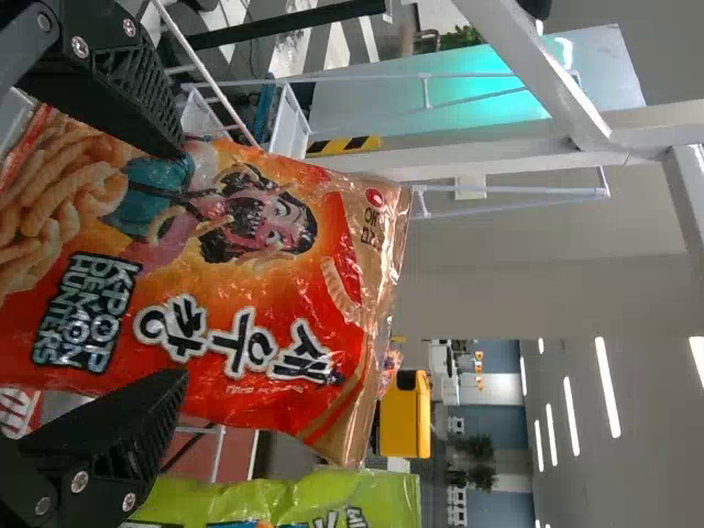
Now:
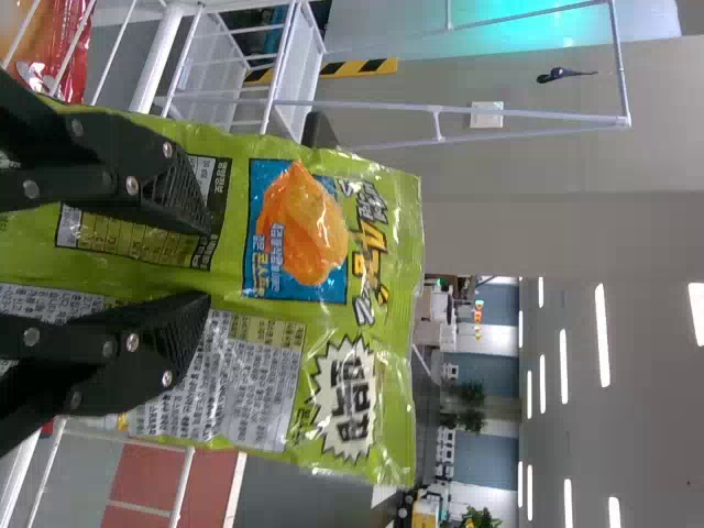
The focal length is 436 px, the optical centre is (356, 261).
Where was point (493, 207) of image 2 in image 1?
[484, 277]
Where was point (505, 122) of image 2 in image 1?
[488, 196]
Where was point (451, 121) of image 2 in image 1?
[436, 195]
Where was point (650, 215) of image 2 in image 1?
[640, 277]
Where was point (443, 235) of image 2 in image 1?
[437, 305]
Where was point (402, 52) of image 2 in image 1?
[384, 129]
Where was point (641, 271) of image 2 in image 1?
[638, 328]
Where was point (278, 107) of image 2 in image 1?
hidden
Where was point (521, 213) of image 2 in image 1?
[513, 282]
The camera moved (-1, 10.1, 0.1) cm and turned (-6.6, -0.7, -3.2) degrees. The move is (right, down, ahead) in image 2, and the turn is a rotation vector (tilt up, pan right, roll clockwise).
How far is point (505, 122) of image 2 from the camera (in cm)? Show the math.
In image 1: (488, 196)
Lens distortion: small
With the camera's turn undone = (488, 196) rotated by (6.6, 0.7, 3.2) degrees = (502, 151)
Disparity in y = 151 − 122 = 29 px
Pixels from centre = 151 − 261 = -110 px
Depth = (focal length × move down − pixels from centre × move ahead) / disparity = (436 × 10.1 − (-110) × 0.1) / 29 = (4403.6 − (-11)) / 29 = 4414.6 / 29 = 152.2 cm
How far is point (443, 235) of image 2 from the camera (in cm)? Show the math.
In image 1: (437, 305)
Lens distortion: small
With the camera's turn undone = (437, 305) rotated by (6.6, 0.7, 3.2) degrees = (441, 259)
Disparity in y = 259 − 235 = 24 px
Pixels from centre = 259 − 261 = -2 px
Depth = (focal length × move down − pixels from centre × move ahead) / disparity = (436 × 10.1 − (-2) × 0.1) / 24 = (4403.6 − (-0.2)) / 24 = 4403.8 / 24 = 183.5 cm
